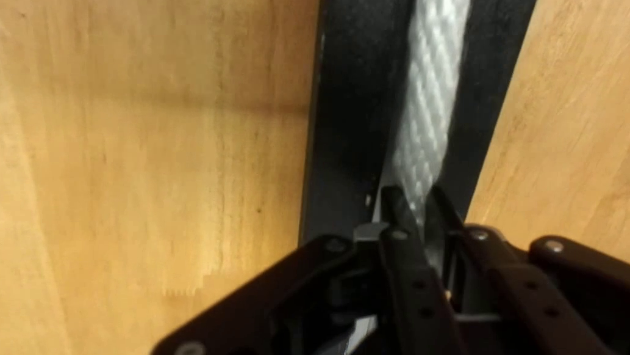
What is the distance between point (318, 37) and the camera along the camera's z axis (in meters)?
0.154

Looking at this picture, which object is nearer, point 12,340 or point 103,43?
point 103,43

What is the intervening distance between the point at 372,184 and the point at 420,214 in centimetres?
2.2

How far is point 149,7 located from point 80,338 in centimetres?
20.0

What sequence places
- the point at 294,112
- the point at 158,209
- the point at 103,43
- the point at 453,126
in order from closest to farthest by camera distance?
the point at 453,126 < the point at 103,43 < the point at 294,112 < the point at 158,209

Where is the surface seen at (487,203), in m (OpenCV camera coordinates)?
(0.098, 0.015, 0.251)

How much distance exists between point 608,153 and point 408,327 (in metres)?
0.219

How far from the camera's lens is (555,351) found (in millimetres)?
75

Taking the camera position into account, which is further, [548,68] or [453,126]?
[548,68]

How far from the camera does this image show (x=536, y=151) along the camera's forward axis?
23.5cm

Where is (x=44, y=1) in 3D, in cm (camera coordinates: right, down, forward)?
(-10.3, -6.7, 17.4)

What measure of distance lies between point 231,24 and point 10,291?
0.619 feet

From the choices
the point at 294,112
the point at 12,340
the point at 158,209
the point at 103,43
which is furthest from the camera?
the point at 12,340

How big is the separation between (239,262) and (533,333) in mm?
192

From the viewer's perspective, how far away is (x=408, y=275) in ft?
0.327

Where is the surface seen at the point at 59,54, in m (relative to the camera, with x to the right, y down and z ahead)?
(-0.103, -0.050, 0.185)

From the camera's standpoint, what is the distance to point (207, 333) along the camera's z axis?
9.0 cm

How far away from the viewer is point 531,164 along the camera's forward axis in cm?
23.9

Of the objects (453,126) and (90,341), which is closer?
(453,126)

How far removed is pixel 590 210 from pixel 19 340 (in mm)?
344

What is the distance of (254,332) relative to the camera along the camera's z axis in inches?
3.56

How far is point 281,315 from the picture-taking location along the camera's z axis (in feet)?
0.317

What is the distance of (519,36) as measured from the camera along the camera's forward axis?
0.150m
